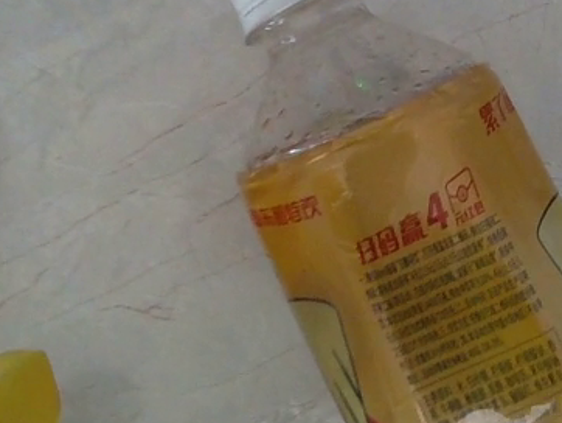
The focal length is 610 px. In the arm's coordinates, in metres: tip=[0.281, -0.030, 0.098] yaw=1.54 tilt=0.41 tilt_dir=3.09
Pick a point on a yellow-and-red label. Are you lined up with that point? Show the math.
Yellow-and-red label: pixel (412, 272)
Going straight down, the gripper lands at: (326, 318)
Error right in the picture ≈ 0.016 m
Error up in the picture ≈ 0.010 m
Picture right, in the arm's axes = (cos(yaw), sin(yaw)) = (cos(1.54), sin(1.54)) = (0.031, 1.000)
Picture up, in the arm's axes = (-sin(yaw), cos(yaw)) = (-1.000, 0.031)
Move = error right × picture right + error up × picture up = 0.016 × (0.031, 1.000) + 0.010 × (-1.000, 0.031) = (-0.010, 0.016) m
New position = tip + move = (0.281, -0.030) + (-0.010, 0.016) = (0.271, -0.014) m
Distance to move = √((-0.010)² + 0.016²) = 0.019 m
Lined up (within 0.02 m)? 0.019 < 0.02, so yes
